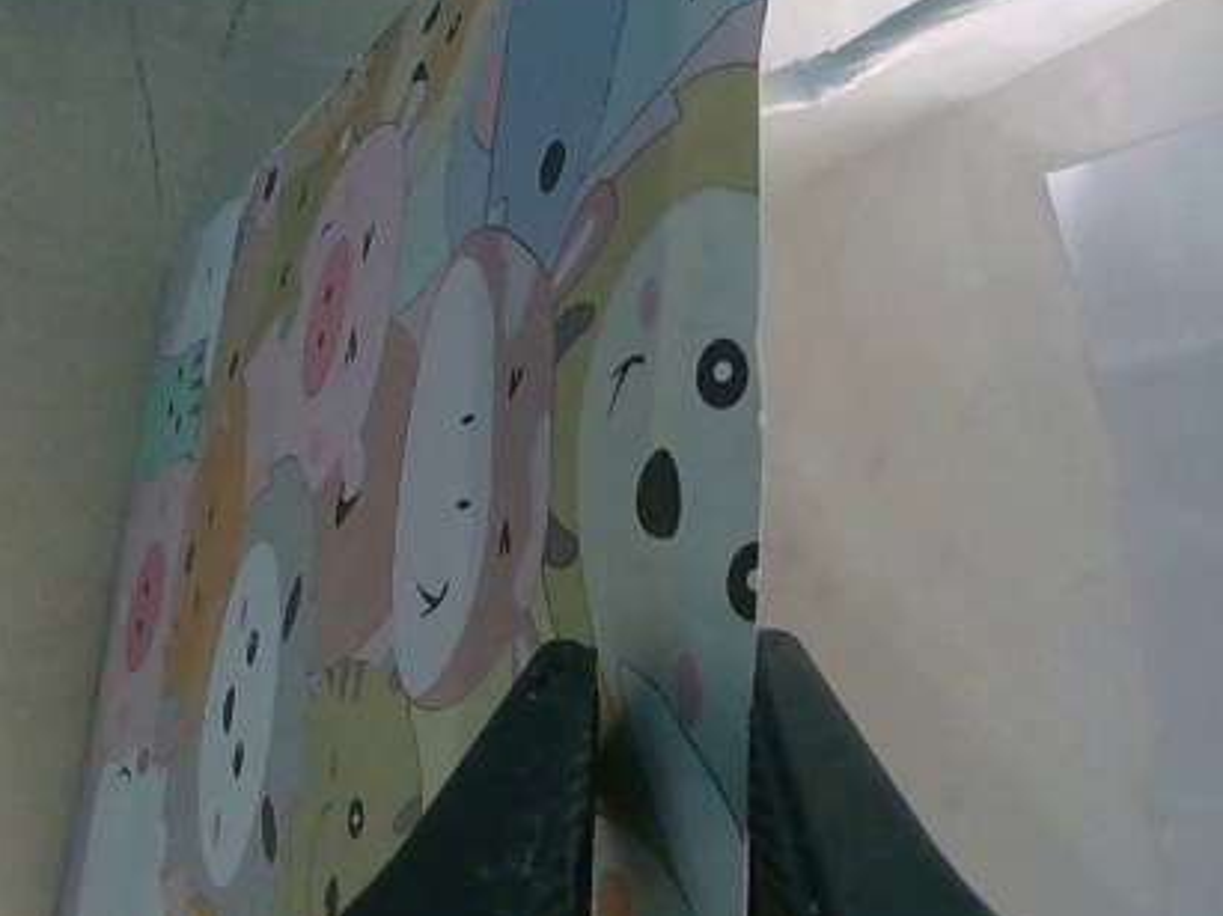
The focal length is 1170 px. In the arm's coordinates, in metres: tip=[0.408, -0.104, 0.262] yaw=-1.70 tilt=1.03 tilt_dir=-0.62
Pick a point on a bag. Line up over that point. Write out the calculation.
Bag: pixel (1066, 471)
Where the gripper would land: (667, 695)
Error right in the picture ~ 0.134 m
Error up in the picture ~ 0.047 m
Picture right, in the arm's axes = (cos(yaw), sin(yaw)) = (cos(-1.70), sin(-1.70)) = (-0.129, -0.992)
Picture up, in the arm's axes = (-sin(yaw), cos(yaw)) = (0.992, -0.129)
Move = error right * picture right + error up * picture up = 0.134 * (-0.129, -0.992) + 0.047 * (0.992, -0.129) = (0.029, -0.139) m
Goal = tip + move = (0.408, -0.104) + (0.029, -0.139) = (0.437, -0.243) m
Length of the move = sqrt(0.029**2 + (-0.139)**2) = 0.142 m
Lined up to begin with (within 0.02 m)? 0.142 >= 0.02, so no
